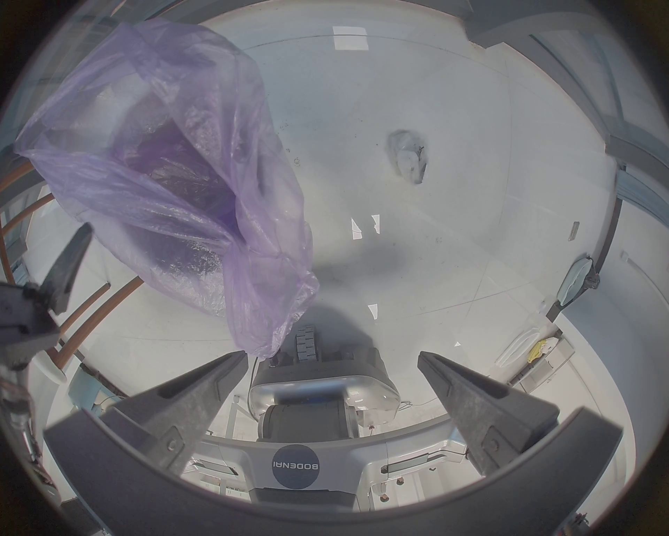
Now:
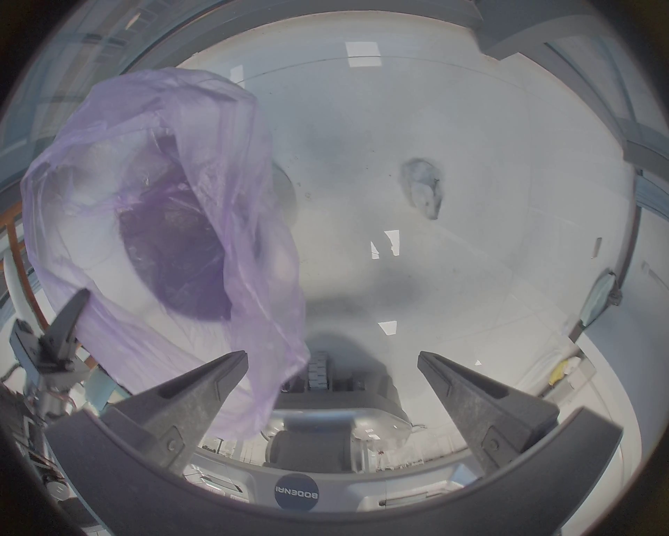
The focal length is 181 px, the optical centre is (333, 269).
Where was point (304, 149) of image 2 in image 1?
[294, 117]
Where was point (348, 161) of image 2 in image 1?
[338, 130]
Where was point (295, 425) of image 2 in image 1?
[287, 399]
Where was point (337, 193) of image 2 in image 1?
[326, 160]
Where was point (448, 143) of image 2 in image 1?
[432, 118]
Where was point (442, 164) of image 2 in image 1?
[426, 137]
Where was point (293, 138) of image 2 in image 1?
[285, 106]
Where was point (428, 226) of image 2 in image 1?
[412, 193]
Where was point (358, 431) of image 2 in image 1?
[350, 399]
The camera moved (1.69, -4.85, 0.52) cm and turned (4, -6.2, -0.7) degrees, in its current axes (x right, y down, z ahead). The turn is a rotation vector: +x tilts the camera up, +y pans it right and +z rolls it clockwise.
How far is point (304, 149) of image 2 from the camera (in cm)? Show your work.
In image 1: (294, 117)
Lens distortion: too large to triangulate
Estimated depth ≈ 31.1 cm
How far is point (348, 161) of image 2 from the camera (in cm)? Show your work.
In image 1: (338, 130)
Lens distortion: too large to triangulate
Estimated depth ≈ 32.2 cm
